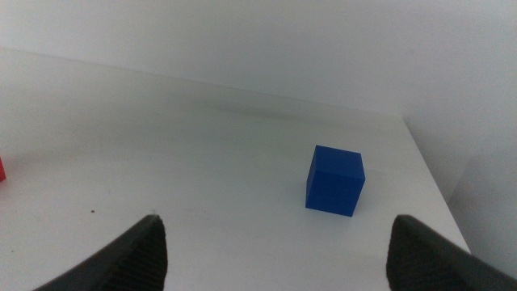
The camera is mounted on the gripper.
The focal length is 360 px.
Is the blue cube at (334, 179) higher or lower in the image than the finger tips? higher
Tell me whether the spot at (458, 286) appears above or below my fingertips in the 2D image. below
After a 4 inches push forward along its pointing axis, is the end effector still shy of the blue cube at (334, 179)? yep
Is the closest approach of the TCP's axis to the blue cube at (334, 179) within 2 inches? nope
